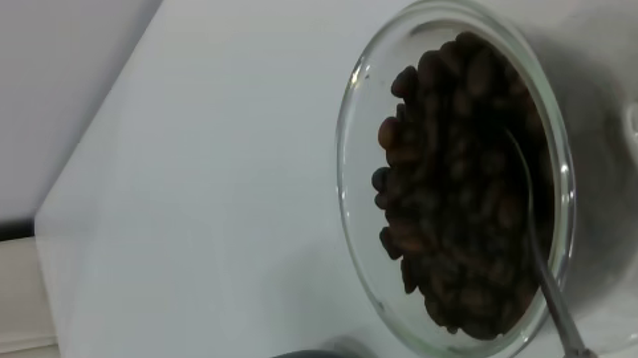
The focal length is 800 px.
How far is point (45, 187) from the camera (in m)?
0.817
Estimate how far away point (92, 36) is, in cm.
54.1
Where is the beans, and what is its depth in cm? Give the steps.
Position in the image: (454, 198)
Opposite edges: (442, 46), (484, 340)
Apparent size = sqrt((484 - 442)^2 + (340 - 46)^2) = 297 px
Actual size: about 7.2 cm
Distance = focal length * actual size / apparent size = 800 * 7.2 / 297 = 19.4 cm
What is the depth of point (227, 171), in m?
0.467
